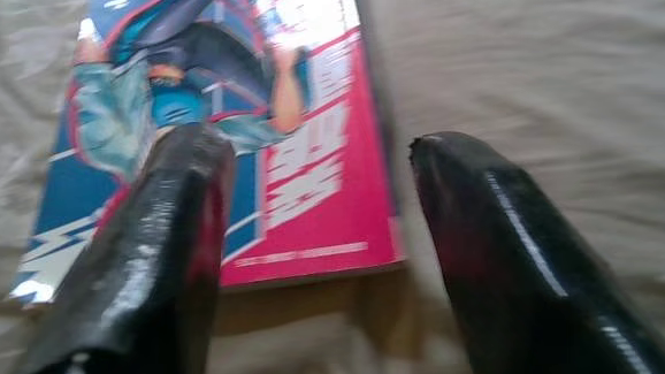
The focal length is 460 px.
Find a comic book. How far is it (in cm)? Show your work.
Location: (228, 31)
Edge pixels: (57, 137), (371, 86)
Span in pixels = sqrt((371 - 57)^2 + (137 - 86)^2) = 318 px
Actual span: about 14.6 cm
Distance from the camera = focal length * actual span / span in pixels = 460 * 14.6 / 318 = 21.1 cm
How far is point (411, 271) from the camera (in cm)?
17.6
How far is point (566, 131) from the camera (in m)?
0.198
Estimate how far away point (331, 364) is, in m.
0.167
